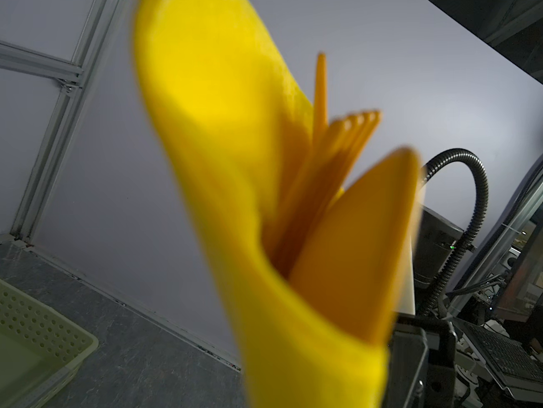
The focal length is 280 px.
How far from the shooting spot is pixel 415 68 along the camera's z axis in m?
0.60

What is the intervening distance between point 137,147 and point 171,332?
0.42 meters

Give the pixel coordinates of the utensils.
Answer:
[331, 168]

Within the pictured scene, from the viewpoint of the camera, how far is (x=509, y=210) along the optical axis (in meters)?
0.60

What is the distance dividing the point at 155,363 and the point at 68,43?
653 mm

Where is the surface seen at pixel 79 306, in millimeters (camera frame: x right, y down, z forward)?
(-408, 209, 691)

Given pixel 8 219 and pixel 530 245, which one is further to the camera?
pixel 8 219

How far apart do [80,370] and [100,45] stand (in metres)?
0.62

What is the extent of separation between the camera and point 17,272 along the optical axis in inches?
27.69

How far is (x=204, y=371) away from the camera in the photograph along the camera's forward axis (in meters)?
0.68

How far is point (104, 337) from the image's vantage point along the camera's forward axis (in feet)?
2.15

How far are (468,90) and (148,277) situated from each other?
2.911 feet

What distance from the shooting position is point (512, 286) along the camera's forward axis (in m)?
0.48

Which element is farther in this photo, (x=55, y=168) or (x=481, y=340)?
(x=55, y=168)

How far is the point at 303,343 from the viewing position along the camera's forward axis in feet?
0.23

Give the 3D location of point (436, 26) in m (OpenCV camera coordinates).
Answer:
(0.368, -0.370, 0.577)

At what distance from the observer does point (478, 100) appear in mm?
581

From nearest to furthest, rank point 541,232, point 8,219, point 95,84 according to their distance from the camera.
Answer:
point 541,232
point 95,84
point 8,219
